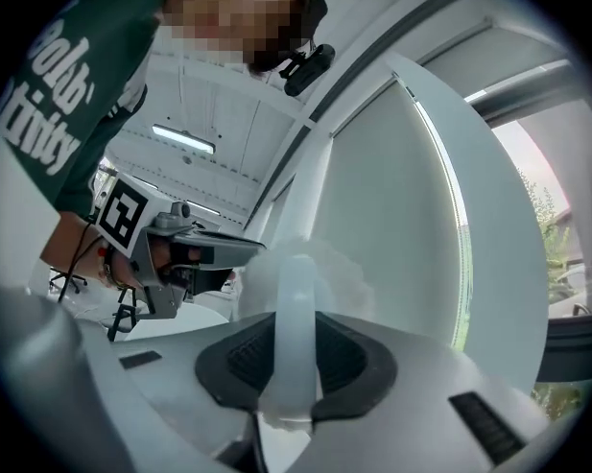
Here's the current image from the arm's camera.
1. closer to camera: pixel (311, 227) or pixel (435, 248)? Tell me briefly.
Pixel (435, 248), I think.
2. Pixel (311, 215) or pixel (405, 196), which one's closer? Tell me briefly.
It's pixel (405, 196).
3. Depth check: which is nearer the camera, pixel (309, 154) or pixel (400, 207)? Tell me briefly.
Pixel (400, 207).
4. Depth to pixel (359, 126), please. (Unit: cm) Roughly is fine. Tell me briefly.
Roughly 80 cm from the viewpoint.
5. what is distance between pixel (309, 154) and pixel (405, 196)
(Unit: cm) Roughly is fine. Tell me briefly.
That's roughly 93 cm.
6. How far do you reckon pixel (359, 126) is from pixel (435, 248) (cm)? Roughly is fine. Tell me briefly.
That's roughly 95 cm.
7. Pixel (311, 227) from pixel (400, 207), distance (cm)? Roughly is fine. Tell me briefly.
Straight line: 61 cm.
